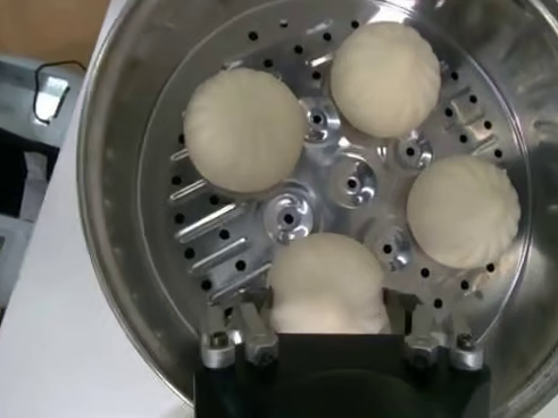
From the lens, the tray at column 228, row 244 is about 25.0 centimeters away.
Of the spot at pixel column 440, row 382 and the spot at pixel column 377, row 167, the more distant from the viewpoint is the spot at pixel column 377, row 167.
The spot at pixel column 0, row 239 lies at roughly 85.3 centimeters from the camera.
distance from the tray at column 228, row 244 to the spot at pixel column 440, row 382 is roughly 15.6 centimeters
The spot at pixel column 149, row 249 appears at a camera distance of 23.2 centimeters.
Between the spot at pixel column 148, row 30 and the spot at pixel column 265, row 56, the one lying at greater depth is the spot at pixel column 265, row 56.
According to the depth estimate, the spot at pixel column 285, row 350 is 15.2 centimeters from the camera.
